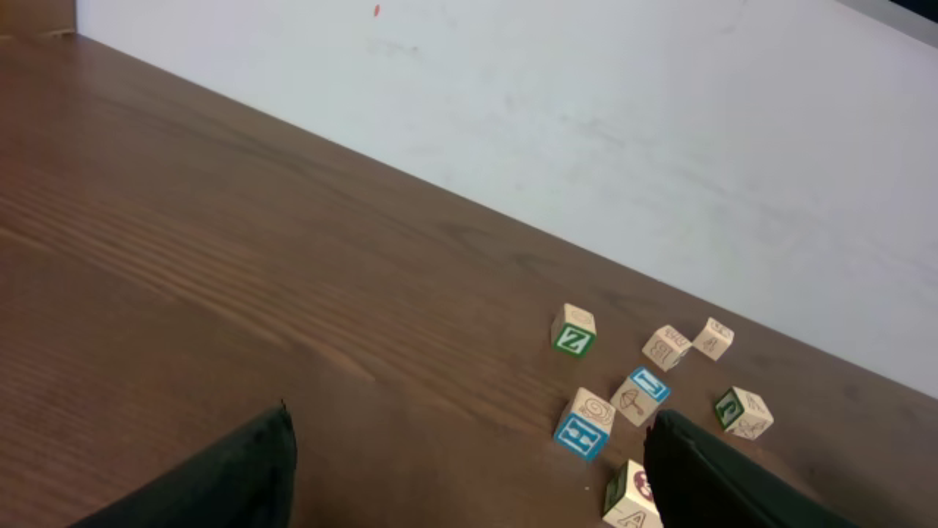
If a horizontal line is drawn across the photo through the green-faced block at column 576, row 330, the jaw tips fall below it.
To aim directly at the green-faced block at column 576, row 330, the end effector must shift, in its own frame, down.
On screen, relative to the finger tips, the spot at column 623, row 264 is higher.
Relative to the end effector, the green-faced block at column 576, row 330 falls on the right.
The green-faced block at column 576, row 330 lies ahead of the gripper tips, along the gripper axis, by 27.5 cm.
